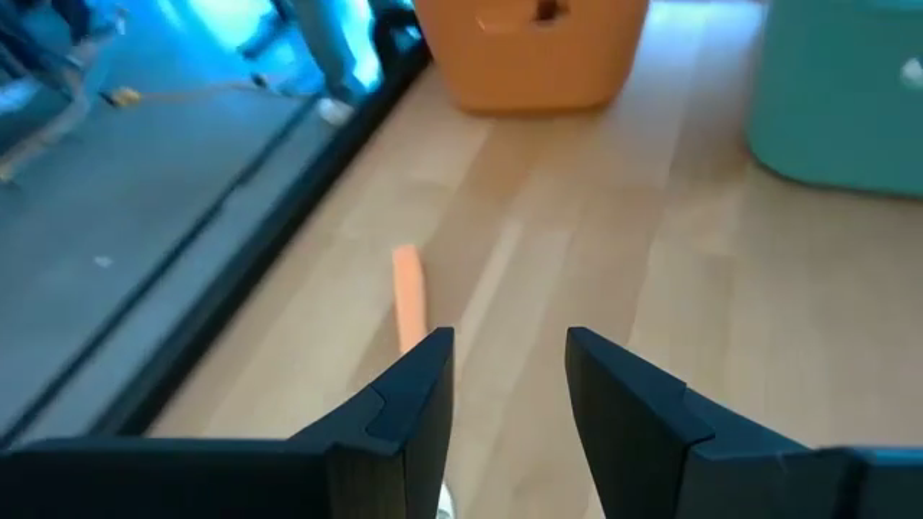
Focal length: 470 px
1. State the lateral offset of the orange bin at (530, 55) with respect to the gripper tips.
right 36 mm
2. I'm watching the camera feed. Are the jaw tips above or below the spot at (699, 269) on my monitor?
below
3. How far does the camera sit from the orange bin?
344 mm
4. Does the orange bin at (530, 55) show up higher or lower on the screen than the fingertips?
higher
